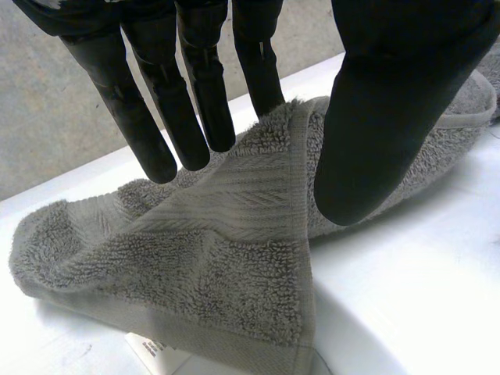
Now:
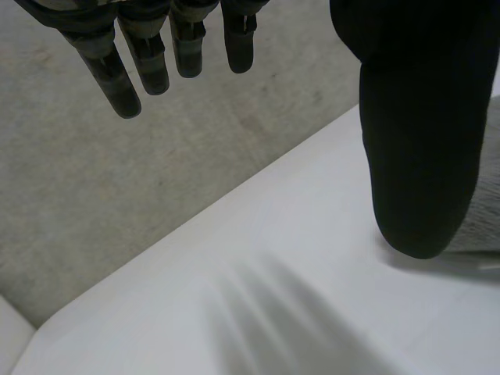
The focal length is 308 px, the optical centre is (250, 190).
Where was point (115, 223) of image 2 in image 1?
[44, 136]
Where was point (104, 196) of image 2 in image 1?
[34, 107]
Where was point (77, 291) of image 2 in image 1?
out of view
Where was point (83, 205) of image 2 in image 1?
[9, 112]
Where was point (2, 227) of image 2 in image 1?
out of view
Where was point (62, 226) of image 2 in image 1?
out of view
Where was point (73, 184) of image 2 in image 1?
[0, 87]
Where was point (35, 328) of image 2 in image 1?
out of view
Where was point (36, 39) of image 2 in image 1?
out of view
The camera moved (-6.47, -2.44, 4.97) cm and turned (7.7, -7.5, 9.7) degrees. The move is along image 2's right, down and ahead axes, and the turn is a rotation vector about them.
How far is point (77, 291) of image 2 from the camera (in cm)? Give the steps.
In image 1: out of view, so can't triangulate
Depth ≈ 62.1 cm
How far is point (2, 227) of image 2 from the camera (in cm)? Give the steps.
In image 1: out of view, so can't triangulate
Depth ≈ 56.6 cm
